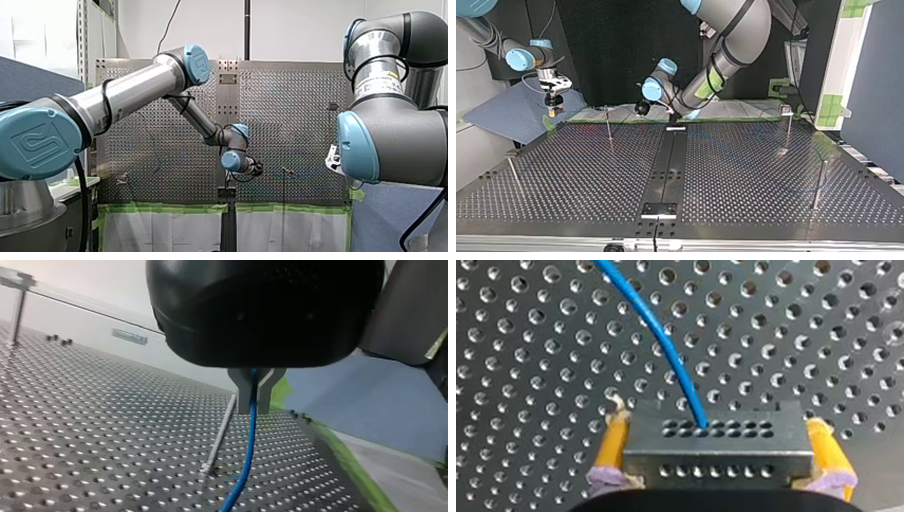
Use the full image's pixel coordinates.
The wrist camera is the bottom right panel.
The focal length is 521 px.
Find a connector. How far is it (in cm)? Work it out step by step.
Position in the image: (719, 455)
Opposite edges: (623, 444), (809, 444)
Size in pixels = 809 - 623 = 186 px
Physical size ≈ 4.0 cm
Depth = focal length * physical size / size in pixels = 521 * 4.0 / 186 = 11.2 cm
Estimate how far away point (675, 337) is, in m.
0.30
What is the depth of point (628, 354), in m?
0.31
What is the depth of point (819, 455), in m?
0.12
